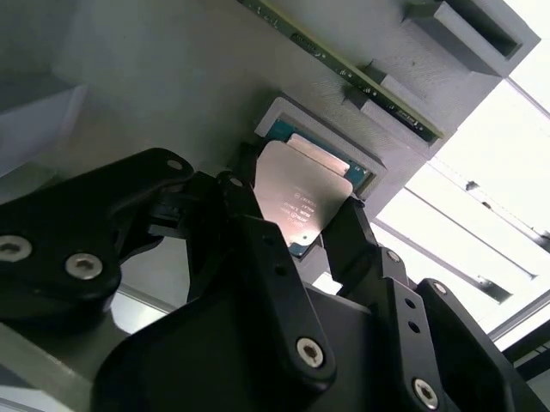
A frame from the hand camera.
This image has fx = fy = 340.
What's the distance to pixel 375,49 from the camera position? Roughly is fine. 13 cm
Taking depth into account, what's the distance between pixel 424,227 and pixel 233,356? Roughly is fine. 15 cm
Depth of pixel 233,356 from the viewer? Roughly is fine. 6 cm
